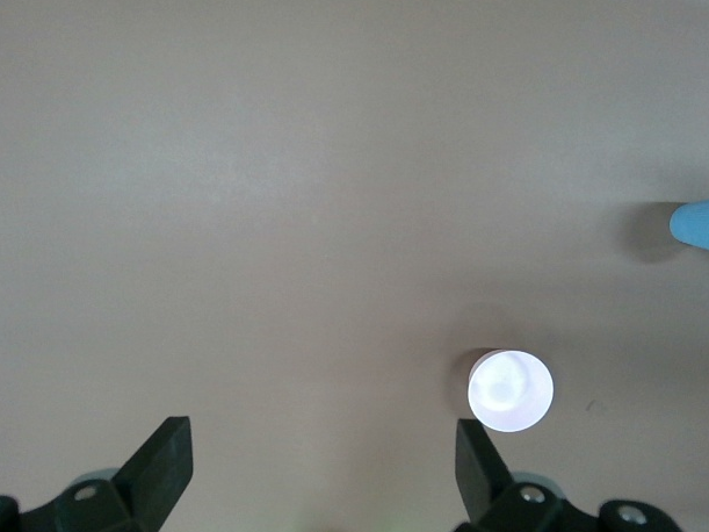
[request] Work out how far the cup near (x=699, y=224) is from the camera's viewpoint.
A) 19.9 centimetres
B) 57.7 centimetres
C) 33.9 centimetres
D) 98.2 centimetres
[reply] B
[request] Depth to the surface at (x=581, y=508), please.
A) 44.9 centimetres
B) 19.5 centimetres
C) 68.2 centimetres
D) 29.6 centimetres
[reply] C
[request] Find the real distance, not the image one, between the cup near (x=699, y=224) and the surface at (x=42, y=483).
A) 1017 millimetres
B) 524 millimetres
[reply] A
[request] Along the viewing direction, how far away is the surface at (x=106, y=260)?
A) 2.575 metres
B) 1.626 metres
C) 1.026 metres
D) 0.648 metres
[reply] D
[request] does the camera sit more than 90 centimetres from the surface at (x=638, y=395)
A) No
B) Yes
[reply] A
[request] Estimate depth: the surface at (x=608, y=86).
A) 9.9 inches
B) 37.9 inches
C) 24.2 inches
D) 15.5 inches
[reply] C
